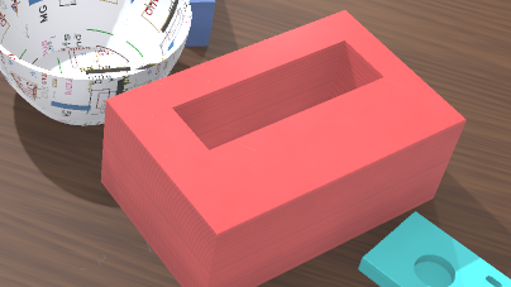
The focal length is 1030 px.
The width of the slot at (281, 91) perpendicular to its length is 4.1 centimetres.
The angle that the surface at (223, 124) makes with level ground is 90 degrees.
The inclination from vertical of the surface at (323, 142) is 90 degrees.
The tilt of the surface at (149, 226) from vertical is 0 degrees.
